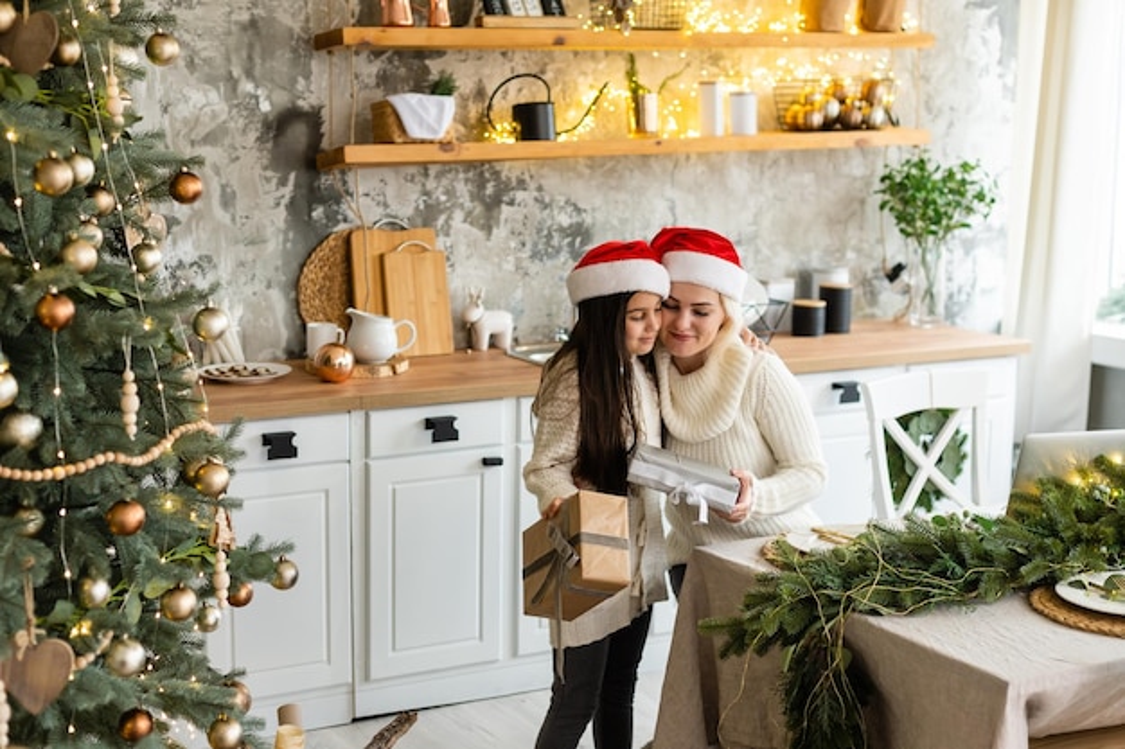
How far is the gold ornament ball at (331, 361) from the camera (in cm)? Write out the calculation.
Opposite edges: (312, 363), (354, 363)
Physical size ≈ 10.9 cm
Apparent size = 354 − 312 = 42 px
Focal length ≈ 1540 px
Distance = focal length × physical size ÷ apparent size = 1540 × 10.9 ÷ 42 = 399.7 cm
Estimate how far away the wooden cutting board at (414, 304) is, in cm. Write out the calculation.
Opposite edges: (411, 240), (423, 356)
Physical size ≈ 33.5 cm
Apparent size = √((423 − 411)² + (356 − 240)²) = 117 px
Distance = focal length × physical size ÷ apparent size = 1540 × 33.5 ÷ 117 = 440.9 cm
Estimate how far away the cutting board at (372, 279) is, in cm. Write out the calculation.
Opposite edges: (348, 243), (436, 243)
Physical size ≈ 25.0 cm
Apparent size = 436 − 348 = 88 px
Distance = focal length × physical size ÷ apparent size = 1540 × 25.0 ÷ 88 = 437.5 cm
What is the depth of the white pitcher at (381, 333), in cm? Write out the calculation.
Opposite edges: (345, 336), (417, 336)
Physical size ≈ 19.3 cm
Apparent size = 417 − 345 = 72 px
Distance = focal length × physical size ÷ apparent size = 1540 × 19.3 ÷ 72 = 412.8 cm
